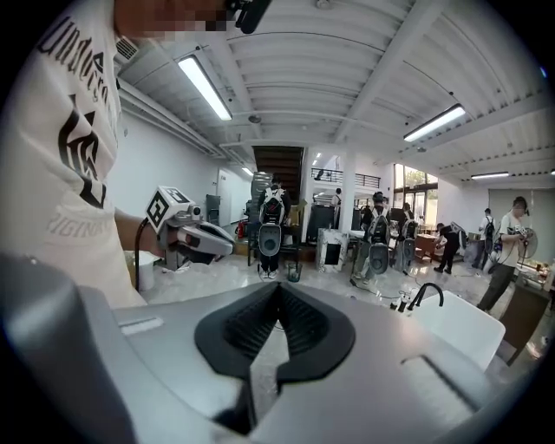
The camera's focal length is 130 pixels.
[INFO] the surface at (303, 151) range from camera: 311 cm
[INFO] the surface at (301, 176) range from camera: 375 cm
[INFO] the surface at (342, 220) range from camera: 270 cm
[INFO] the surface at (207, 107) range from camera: 174 cm
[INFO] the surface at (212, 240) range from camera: 22 cm
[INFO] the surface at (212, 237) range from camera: 22 cm
